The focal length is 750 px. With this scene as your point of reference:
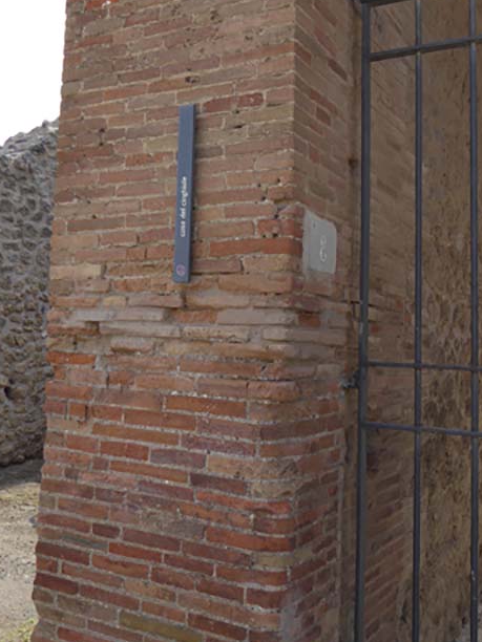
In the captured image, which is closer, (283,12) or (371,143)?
(283,12)

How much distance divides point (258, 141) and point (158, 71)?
0.53 metres

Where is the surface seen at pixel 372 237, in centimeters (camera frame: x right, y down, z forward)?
(52, -33, 297)

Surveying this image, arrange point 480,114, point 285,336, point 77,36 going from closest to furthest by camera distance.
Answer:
point 285,336
point 77,36
point 480,114

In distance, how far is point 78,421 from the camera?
2776mm

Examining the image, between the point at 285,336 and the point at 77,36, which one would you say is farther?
the point at 77,36

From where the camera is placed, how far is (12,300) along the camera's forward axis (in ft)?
25.4

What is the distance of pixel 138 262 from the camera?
8.69 ft

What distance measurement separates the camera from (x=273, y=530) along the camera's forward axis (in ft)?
7.79

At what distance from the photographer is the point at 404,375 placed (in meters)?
3.34

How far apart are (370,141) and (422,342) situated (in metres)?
1.23

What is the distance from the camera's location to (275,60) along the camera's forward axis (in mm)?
2386

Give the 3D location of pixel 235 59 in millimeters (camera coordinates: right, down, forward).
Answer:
(-18, -891, 2471)

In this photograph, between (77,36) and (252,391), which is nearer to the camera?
(252,391)

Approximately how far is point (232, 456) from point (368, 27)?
1685 mm

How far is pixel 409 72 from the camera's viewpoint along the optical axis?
336cm

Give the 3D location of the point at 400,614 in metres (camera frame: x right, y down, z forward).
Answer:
(0.68, 1.25, 3.34)

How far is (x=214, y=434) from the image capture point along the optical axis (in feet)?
8.09

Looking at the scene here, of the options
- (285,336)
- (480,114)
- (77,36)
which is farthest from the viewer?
(480,114)

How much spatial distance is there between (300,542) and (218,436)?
431 millimetres

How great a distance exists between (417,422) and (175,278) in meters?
1.02

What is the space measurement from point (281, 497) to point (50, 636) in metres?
1.09

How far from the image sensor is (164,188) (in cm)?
260
